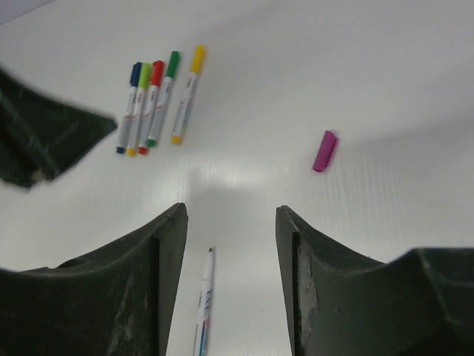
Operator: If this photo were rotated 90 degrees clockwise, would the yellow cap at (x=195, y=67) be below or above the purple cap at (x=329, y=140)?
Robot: above
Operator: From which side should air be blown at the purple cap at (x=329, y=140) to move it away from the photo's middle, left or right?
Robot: left
